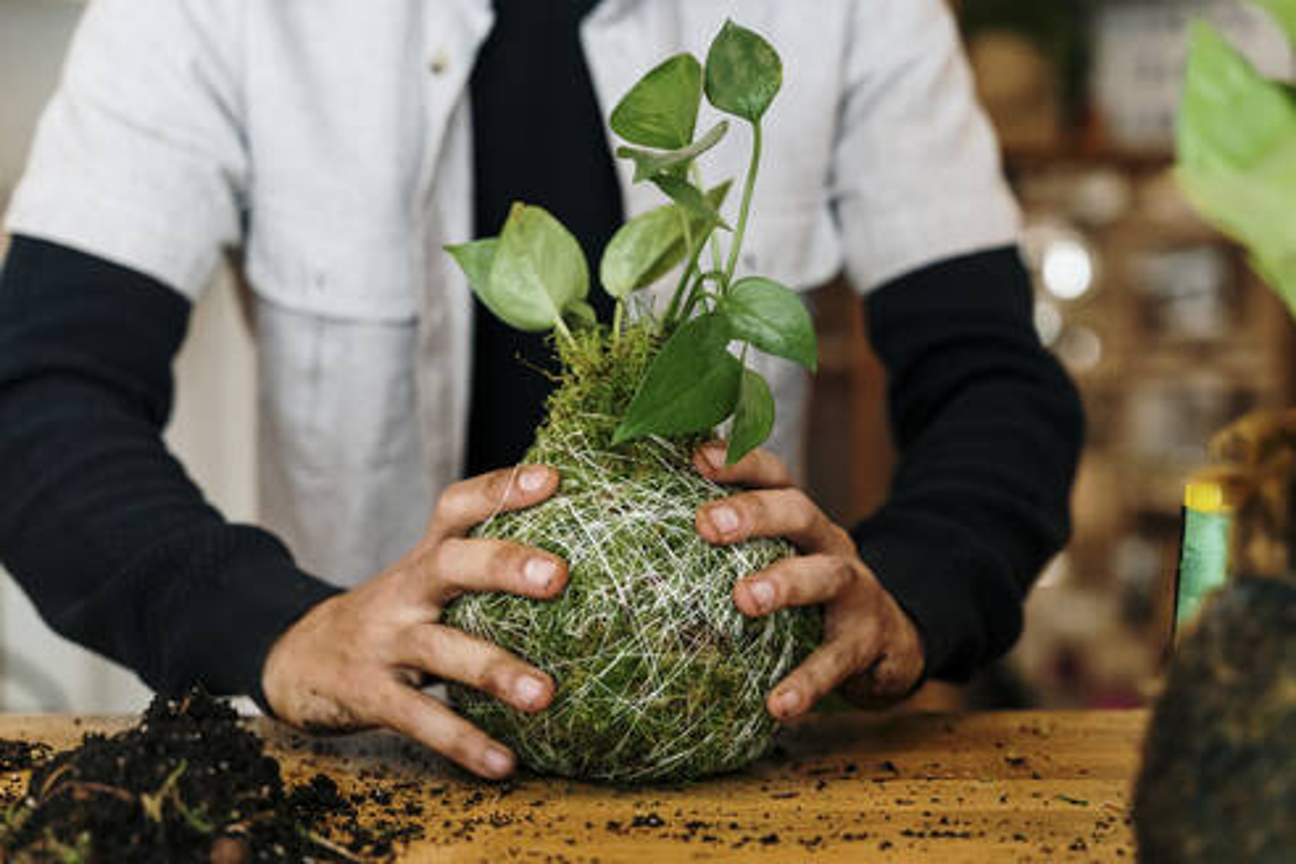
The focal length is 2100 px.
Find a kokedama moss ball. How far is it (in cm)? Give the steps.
Position in the image: (630, 601)
Endpoints: (583, 333), (662, 775)
Size in the image = sqrt((662 - 583)**2 + (775 - 333)**2) = 449 px
True size ~ 21.0 cm
Distance from the camera = focal length * true size / size in the image = 2100 * 21.0 / 449 = 98.2 cm
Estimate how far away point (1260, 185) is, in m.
0.747
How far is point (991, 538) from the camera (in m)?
1.279
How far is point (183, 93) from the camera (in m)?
1.373
